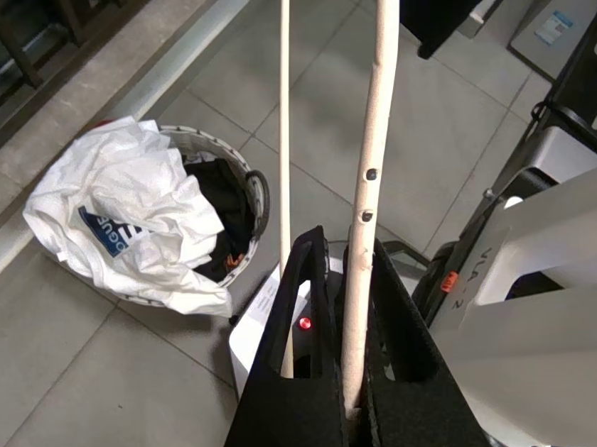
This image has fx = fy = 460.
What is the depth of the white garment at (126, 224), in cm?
84.7
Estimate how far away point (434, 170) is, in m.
1.472
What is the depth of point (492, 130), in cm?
154.6
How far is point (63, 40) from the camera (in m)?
0.974
